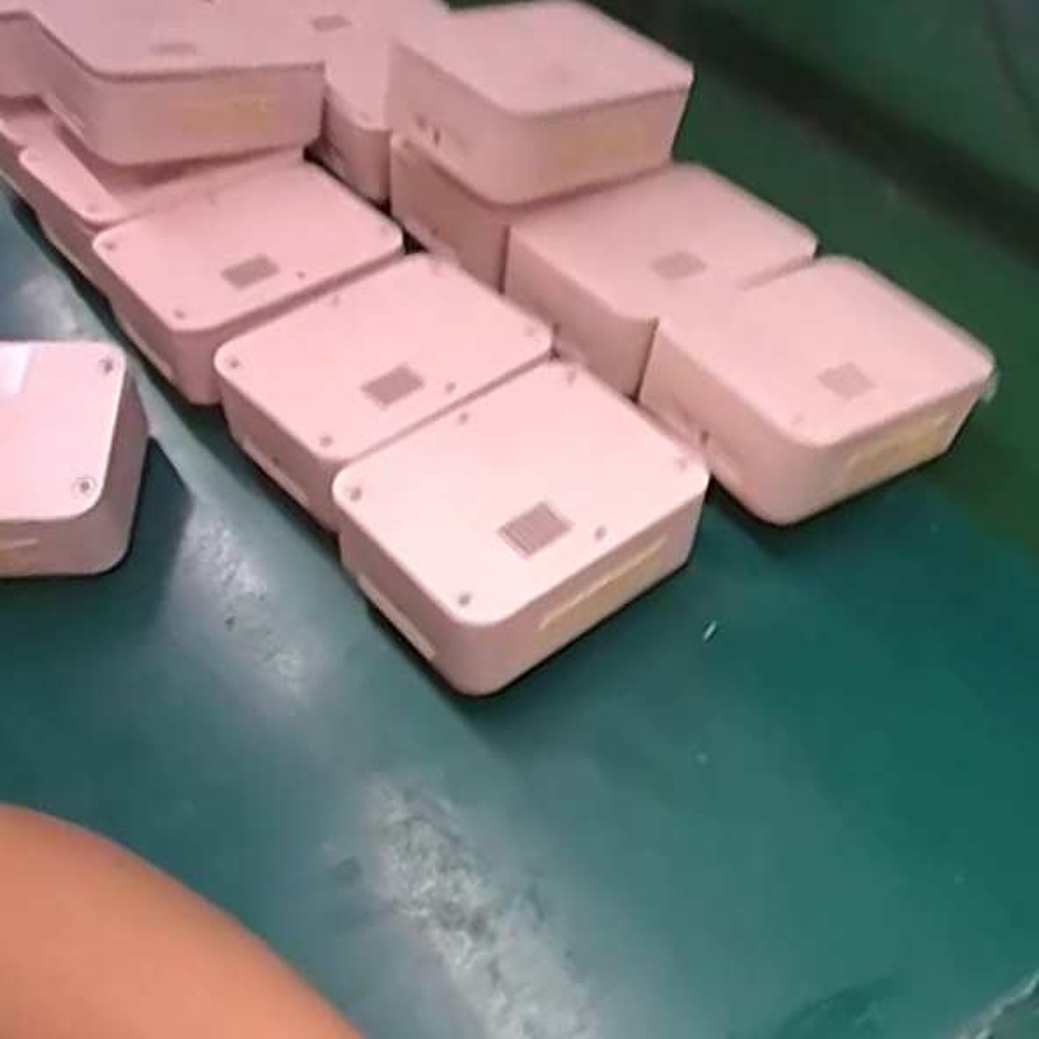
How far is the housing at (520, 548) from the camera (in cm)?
45.3
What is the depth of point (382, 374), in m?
0.477
